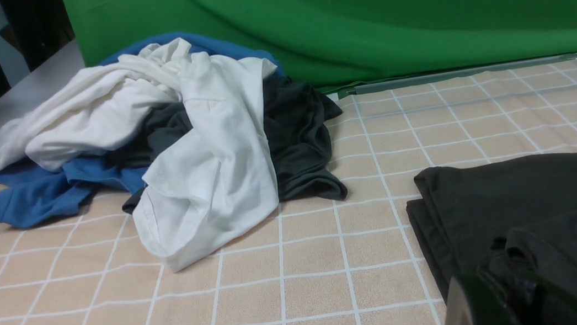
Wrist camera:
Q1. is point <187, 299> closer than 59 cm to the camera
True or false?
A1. true

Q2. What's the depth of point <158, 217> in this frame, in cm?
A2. ~41.8 cm

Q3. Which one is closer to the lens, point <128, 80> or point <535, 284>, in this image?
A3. point <535, 284>

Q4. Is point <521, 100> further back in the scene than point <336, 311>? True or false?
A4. true

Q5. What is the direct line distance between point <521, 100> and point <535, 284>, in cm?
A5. ~47.4 cm

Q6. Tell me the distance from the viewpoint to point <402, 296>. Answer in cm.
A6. ~32.0 cm

